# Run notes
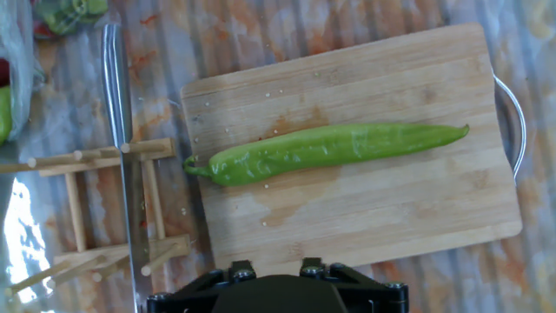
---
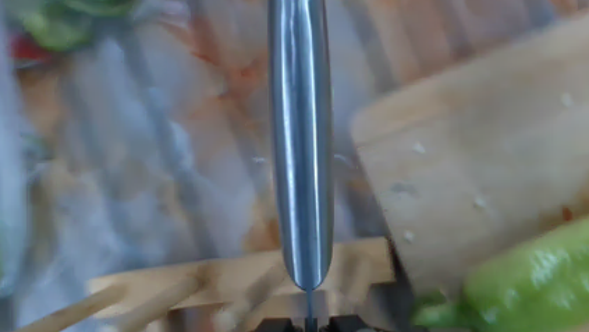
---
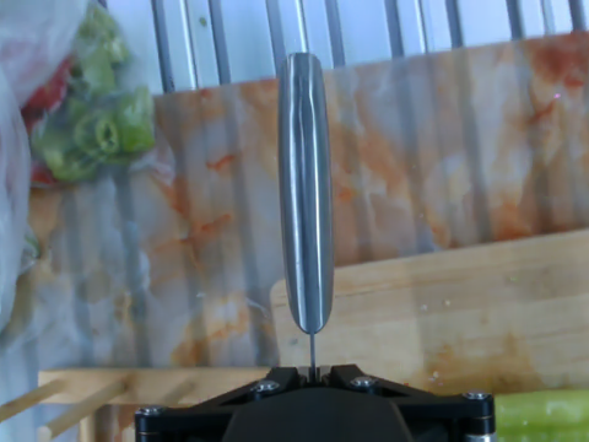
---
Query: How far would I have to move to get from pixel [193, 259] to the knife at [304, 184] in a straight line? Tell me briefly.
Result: About 9.4 in, straight-line.
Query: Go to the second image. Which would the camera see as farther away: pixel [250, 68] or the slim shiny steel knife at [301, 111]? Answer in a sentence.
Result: The more distant is pixel [250, 68].
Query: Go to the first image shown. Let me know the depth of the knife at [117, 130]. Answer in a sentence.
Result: It's roughly 14.3 in from the lens.
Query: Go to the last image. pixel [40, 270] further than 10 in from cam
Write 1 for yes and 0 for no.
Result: 1
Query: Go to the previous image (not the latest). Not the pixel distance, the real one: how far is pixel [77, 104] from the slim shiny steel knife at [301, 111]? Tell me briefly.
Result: 9.1 in
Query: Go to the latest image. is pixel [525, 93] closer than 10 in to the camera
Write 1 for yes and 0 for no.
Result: 0
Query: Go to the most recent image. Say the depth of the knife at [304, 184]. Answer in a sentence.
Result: That's 6.5 in.
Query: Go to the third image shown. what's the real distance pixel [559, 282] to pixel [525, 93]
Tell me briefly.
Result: Looks like 5.0 in.
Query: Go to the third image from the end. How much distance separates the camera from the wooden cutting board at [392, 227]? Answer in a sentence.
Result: It's roughly 17.0 in from the lens.
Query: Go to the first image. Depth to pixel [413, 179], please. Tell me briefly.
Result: Close to 16.9 in.
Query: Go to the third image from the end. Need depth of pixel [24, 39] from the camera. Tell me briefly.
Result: Estimated at 15.6 in.
